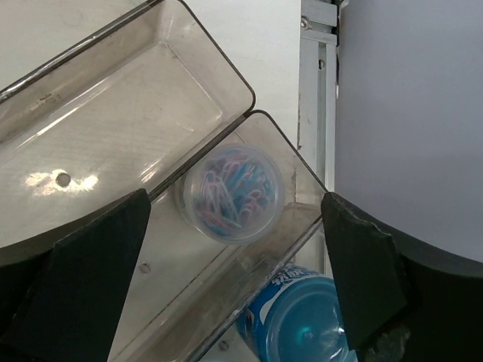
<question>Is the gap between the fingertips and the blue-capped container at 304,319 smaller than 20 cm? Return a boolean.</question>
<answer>True</answer>
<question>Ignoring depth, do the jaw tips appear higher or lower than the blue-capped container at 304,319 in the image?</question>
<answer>Higher</answer>
